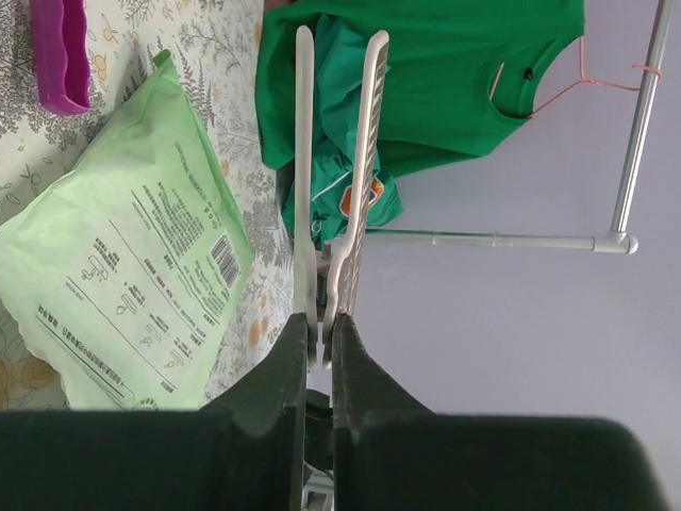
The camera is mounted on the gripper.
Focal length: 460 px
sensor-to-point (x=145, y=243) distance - 13.7 inches
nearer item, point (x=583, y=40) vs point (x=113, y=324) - point (x=113, y=324)
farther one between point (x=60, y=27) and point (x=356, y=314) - point (x=356, y=314)
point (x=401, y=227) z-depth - 35.2 inches
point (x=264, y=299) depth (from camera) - 26.7 inches
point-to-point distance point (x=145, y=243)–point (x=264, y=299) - 13.4 inches
